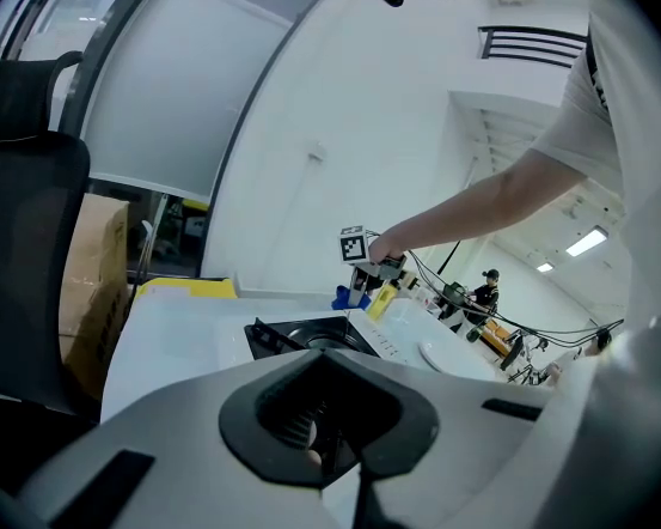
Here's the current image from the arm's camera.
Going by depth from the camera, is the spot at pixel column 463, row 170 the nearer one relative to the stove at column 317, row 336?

No

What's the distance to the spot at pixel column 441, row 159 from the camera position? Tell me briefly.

1.393 meters.

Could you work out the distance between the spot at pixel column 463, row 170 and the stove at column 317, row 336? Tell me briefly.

Just about 2.494 meters.

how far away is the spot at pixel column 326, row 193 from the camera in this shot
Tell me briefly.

Estimated at 0.986 meters.

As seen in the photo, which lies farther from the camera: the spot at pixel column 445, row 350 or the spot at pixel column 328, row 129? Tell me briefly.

That's the spot at pixel column 328, row 129.

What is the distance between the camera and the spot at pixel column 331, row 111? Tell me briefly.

0.744 meters.

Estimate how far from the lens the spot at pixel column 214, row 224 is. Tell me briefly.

Somewhere near 0.734 meters.

